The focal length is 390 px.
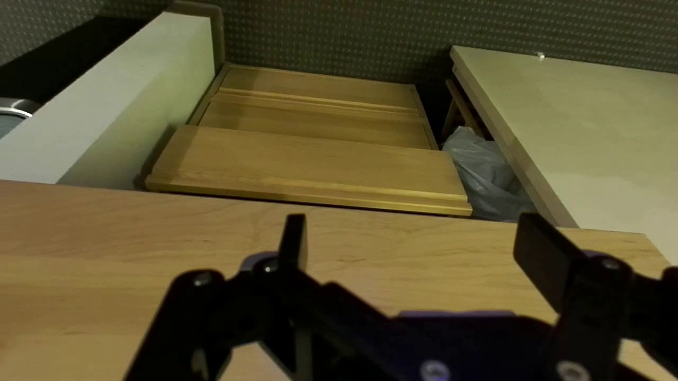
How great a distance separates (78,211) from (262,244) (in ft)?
0.488

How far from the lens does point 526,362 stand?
0.269 ft

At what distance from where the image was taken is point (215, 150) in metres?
0.798

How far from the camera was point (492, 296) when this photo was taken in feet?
0.932

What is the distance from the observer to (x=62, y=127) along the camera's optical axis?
61.9 centimetres

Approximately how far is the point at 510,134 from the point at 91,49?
3.446 ft

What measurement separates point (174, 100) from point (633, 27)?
4.622 ft

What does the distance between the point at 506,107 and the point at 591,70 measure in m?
0.554

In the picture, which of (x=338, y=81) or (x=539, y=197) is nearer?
(x=539, y=197)

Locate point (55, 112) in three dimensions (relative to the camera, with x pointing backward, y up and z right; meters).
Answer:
(-0.650, 0.133, -0.478)

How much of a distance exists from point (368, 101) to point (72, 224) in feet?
3.365

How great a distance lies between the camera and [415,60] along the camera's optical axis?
4.327 ft

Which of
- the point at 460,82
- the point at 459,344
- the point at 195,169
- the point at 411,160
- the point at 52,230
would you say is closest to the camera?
the point at 459,344

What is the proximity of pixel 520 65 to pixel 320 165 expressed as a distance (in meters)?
0.809

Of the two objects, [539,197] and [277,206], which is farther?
[539,197]

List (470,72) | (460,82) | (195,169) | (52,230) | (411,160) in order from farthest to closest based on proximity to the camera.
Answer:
(460,82) > (470,72) > (411,160) > (195,169) > (52,230)

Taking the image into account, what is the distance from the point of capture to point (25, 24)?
47.58 inches

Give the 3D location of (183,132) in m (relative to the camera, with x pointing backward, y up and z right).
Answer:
(-0.833, 0.128, -0.339)

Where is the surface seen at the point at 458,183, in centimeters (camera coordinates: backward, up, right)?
(-80.9, 1.7, 24.5)

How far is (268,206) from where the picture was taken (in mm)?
337

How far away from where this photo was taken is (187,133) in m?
0.836

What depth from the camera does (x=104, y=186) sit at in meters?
0.628
